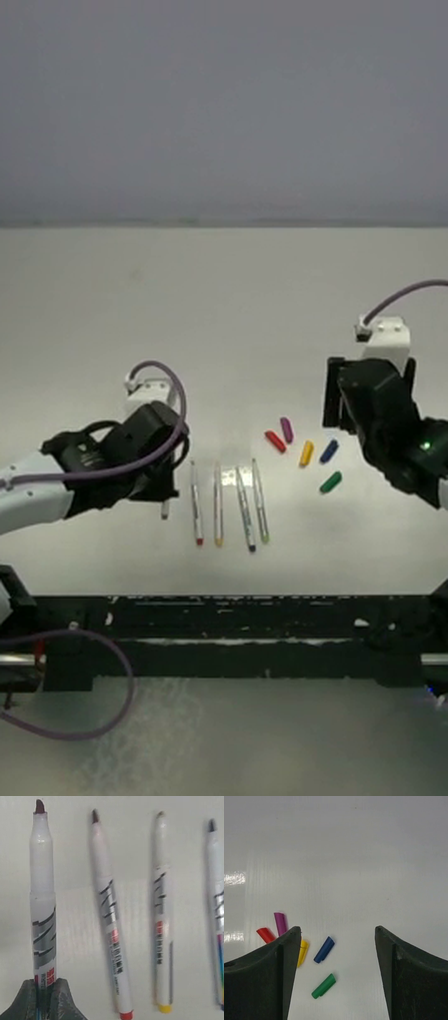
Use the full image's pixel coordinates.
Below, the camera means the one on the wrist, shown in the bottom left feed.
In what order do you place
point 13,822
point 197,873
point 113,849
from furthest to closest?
point 197,873 → point 113,849 → point 13,822

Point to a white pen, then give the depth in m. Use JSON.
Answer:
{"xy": [42, 898], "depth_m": 0.114}

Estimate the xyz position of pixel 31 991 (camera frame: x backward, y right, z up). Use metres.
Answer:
(-0.120, -0.032, -0.033)

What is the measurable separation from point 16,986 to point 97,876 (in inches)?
3.33

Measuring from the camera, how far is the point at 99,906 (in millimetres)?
192

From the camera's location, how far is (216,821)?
0.20 metres

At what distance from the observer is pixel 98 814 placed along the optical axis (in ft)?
0.58

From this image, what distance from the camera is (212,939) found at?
22.2 cm

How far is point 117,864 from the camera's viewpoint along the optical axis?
0.19 m

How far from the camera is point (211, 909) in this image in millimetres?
212

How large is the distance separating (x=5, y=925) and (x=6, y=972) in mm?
31

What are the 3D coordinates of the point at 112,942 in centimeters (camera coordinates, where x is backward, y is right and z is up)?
(-19.2, 0.0, -2.1)

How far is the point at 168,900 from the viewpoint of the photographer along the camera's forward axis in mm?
197

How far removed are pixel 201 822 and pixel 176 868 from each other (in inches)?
1.15

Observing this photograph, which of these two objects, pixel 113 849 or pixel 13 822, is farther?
pixel 113 849

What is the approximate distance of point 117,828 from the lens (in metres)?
0.18

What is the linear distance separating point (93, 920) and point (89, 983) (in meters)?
0.04
